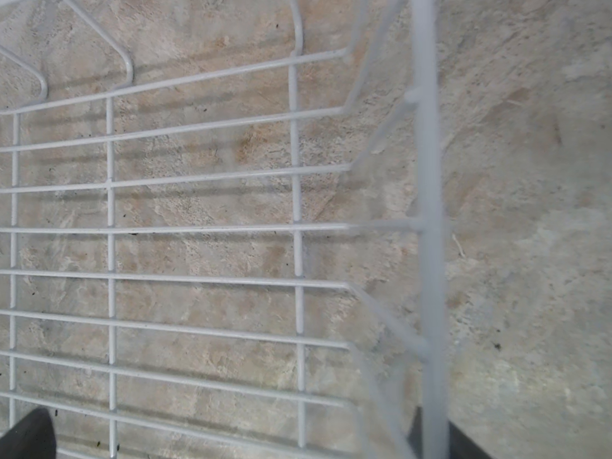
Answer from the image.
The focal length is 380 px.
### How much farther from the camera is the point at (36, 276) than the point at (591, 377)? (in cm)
5.5 centimeters

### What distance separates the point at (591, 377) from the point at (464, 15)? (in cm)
16.0 centimeters

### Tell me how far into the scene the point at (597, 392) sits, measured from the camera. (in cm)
18.7 centimeters

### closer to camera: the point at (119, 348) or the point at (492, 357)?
the point at (492, 357)

